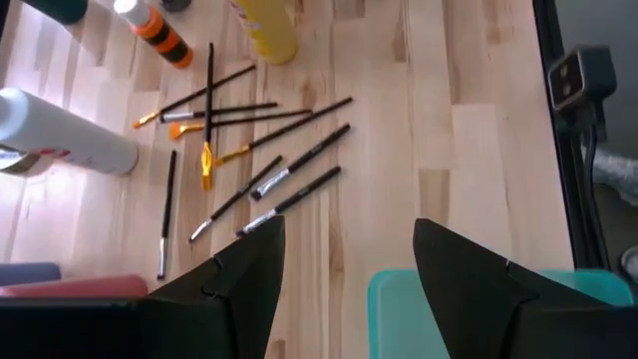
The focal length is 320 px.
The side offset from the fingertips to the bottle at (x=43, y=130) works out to 258 millimeters to the left.
